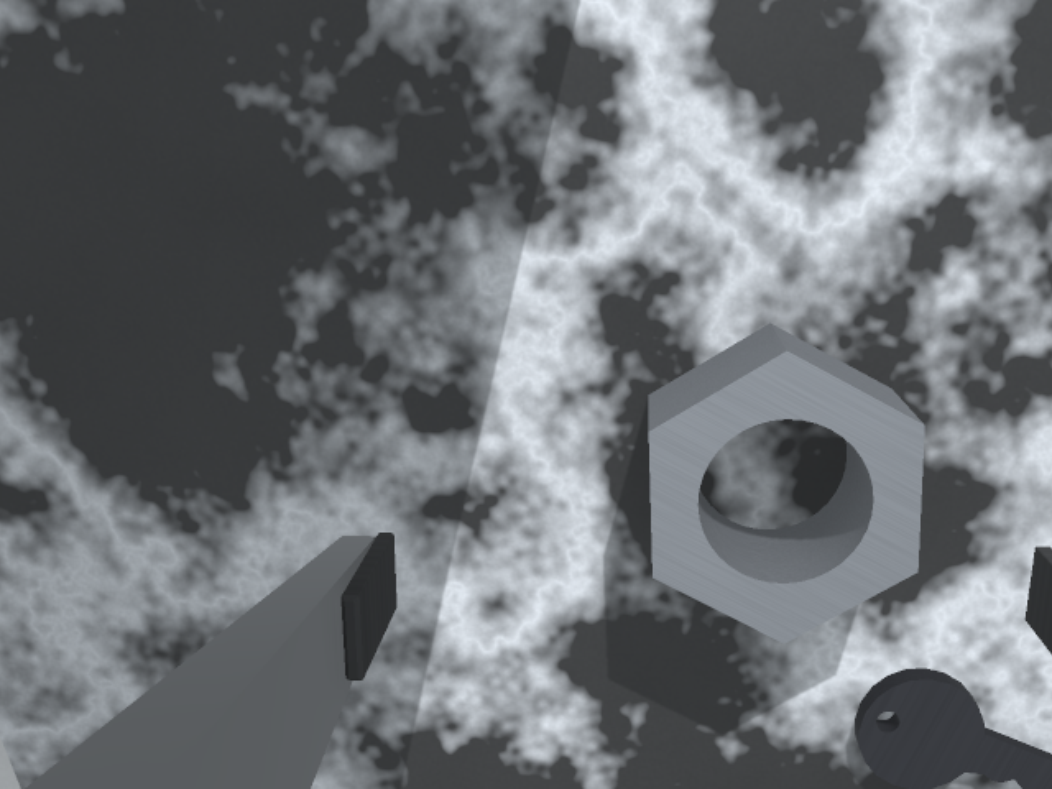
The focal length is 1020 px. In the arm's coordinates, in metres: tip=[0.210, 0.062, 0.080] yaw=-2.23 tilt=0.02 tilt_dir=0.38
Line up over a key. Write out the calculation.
Key: at (944, 737)
Where the gripper would land: (697, 465)
Offset right in the picture ~ 0.045 m
Offset up in the picture ~ -0.053 m
Picture right, in the arm's axes = (cos(yaw), sin(yaw)) = (cos(-2.23), sin(-2.23)) = (-0.612, -0.790)
Picture up, in the arm's axes = (-sin(yaw), cos(yaw)) = (0.790, -0.612)
Move = offset right * picture right + offset up * picture up = 0.045 * (-0.612, -0.790) + (-0.053) * (0.790, -0.612) = (-0.069, -0.003) m
Target = tip + move = (0.210, 0.062) + (-0.069, -0.003) = (0.141, 0.059) m
Length of the move = sqrt((-0.069)**2 + (-0.003)**2) = 0.069 m
Already lined up (within 0.02 m)? 0.069 >= 0.02, so no
